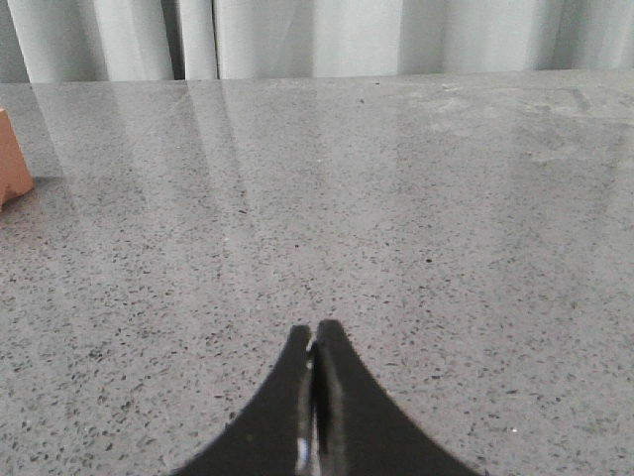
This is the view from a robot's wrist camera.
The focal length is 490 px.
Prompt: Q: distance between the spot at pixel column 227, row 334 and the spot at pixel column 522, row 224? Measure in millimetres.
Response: Somewhere around 186mm.

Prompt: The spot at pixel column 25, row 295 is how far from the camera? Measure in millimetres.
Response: The camera is 253mm from the spot at pixel column 25, row 295.

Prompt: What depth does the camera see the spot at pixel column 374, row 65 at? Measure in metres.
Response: It's about 0.622m away.

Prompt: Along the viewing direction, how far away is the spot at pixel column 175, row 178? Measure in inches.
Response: 14.7in.

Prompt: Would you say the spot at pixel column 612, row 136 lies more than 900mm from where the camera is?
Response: No

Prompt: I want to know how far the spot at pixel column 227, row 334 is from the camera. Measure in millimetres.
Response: Looks like 221mm.

